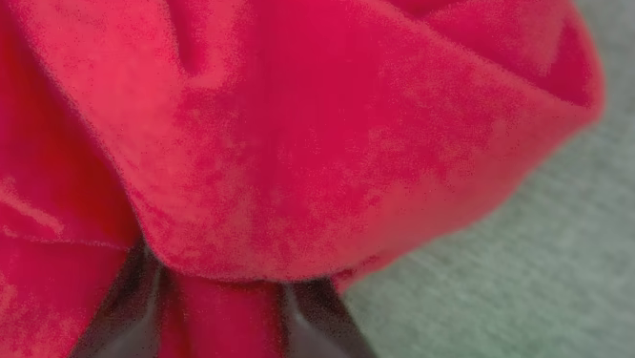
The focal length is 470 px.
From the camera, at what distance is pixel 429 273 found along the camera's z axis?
9.0 cm

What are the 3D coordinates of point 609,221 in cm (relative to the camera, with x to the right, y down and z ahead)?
(4.5, 0.7, 8.3)

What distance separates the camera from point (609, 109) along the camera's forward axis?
0.081 m

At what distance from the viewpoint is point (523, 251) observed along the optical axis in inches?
3.40

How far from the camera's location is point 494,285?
88 mm

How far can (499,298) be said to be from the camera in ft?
0.288

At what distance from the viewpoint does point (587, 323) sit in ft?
0.280

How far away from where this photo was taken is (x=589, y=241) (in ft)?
0.274

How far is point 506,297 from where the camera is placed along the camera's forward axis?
0.088 m

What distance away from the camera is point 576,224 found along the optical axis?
0.274 feet
